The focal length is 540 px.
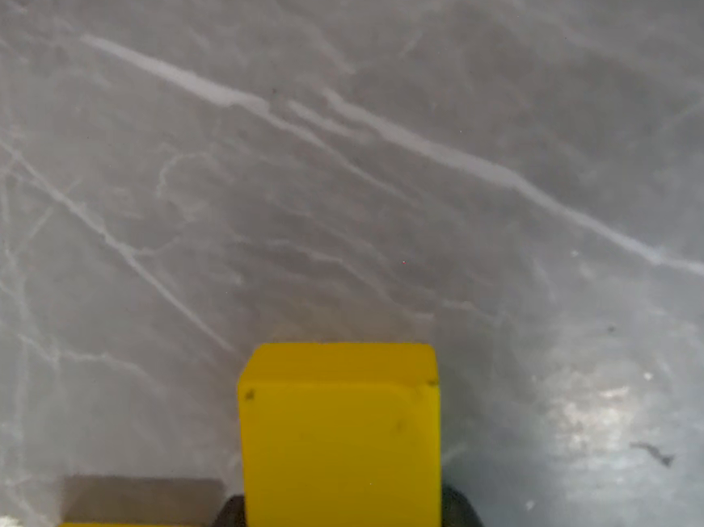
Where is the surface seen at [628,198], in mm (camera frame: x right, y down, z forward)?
(44, -10, 86)

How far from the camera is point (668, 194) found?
8.6cm

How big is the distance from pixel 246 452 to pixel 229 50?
6.0 centimetres

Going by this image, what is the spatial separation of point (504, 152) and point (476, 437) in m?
0.047

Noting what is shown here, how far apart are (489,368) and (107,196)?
0.236 feet

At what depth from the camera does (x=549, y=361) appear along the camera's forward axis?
9.4cm

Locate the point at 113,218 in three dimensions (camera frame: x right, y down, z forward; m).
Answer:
(-0.042, -0.008, 0.095)

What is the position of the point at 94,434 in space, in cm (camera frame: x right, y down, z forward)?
(-4.9, 3.0, 10.6)

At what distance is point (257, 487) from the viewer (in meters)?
0.087

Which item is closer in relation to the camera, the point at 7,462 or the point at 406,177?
the point at 406,177

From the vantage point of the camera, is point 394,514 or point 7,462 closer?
point 394,514

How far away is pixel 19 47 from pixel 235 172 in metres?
0.042

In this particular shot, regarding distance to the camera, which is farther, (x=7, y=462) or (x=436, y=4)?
(x=7, y=462)

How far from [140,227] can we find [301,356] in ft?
0.117

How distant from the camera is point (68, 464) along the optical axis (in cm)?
10.8

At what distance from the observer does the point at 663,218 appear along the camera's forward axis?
0.284ft

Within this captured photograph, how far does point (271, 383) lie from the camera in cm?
8.4

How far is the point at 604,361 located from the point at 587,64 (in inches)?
1.79

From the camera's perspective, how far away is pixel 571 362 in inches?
3.69

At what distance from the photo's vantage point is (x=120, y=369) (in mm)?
102

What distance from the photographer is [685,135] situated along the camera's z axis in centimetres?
8.3
